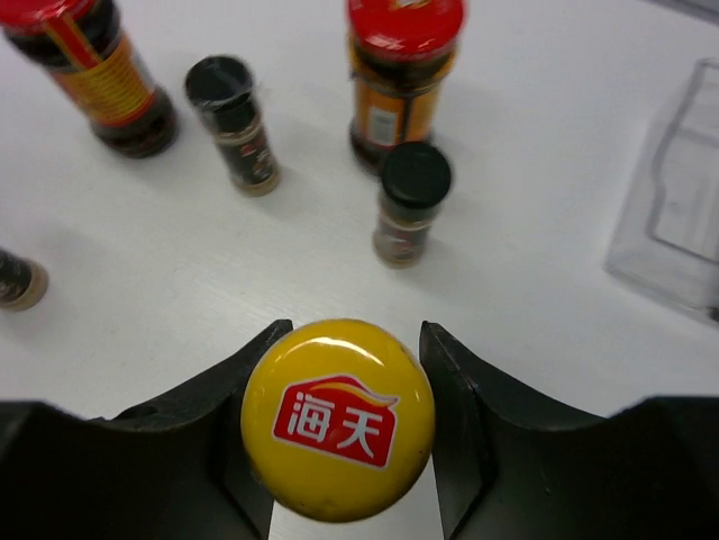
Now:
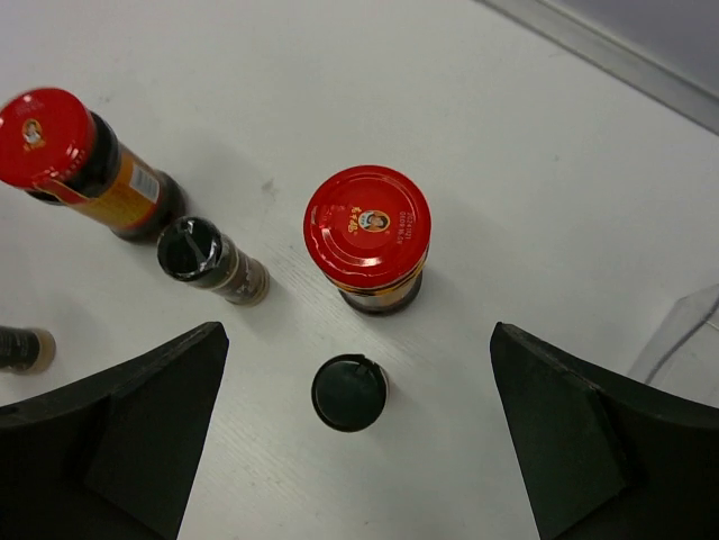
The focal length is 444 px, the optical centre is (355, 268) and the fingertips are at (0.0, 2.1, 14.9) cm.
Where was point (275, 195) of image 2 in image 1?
[268, 94]
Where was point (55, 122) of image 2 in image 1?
out of view
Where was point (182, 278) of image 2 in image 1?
[213, 109]
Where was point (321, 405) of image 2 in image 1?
[397, 185]
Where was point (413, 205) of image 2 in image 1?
out of view
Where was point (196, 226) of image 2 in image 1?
[224, 61]
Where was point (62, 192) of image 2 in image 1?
[71, 41]
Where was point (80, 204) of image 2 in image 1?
[84, 68]
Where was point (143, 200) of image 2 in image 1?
[141, 86]
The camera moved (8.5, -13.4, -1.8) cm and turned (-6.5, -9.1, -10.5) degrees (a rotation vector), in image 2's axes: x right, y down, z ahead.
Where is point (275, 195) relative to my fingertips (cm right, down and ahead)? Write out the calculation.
Match in image 1: (268, 94)
Lens distortion: small
Corrected for the turn = (268, 94) rotated by (6.5, 9.1, 10.5) degrees = (376, 29)
Disparity in y = 29 - 195 = -166 px
Pixels from centre = 29 - 268 = -239 px
Depth = (focal length × move down - pixels from centre × move ahead) / disparity = (444 × (-13.4) - (-239) × (-1.8)) / (-166) = (-5949.6 - 430.2) / (-166) = -6379.8 / (-166) = 38.4 cm
Right of the camera = (x - centre x) × depth / focal length = (275 - 355) × 38.4 / 444 = -6.9 cm
Down from the camera = (y - centre y) × depth / focal length = (195 - 268) × 38.4 / 444 = -6.3 cm
From the fingertips = (right, down, depth) - fingertips = (-6.9, -6.3, 38.4) - (0.0, 2.1, 14.9) = (-6.9, -8.4, 23.5) cm
Between the fingers? no
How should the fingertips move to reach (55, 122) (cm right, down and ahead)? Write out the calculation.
Match in image 1: out of view, so can't triangulate
Depth ≈ 26.0 cm
Right of the camera ≈ -17.8 cm
Down from the camera ≈ -8.7 cm
From the fingertips = (right, down, depth) - fingertips = (-17.8, -8.7, 26.0) - (0.0, 2.1, 14.9) = (-17.8, -10.8, 11.1) cm
Between the fingers? no
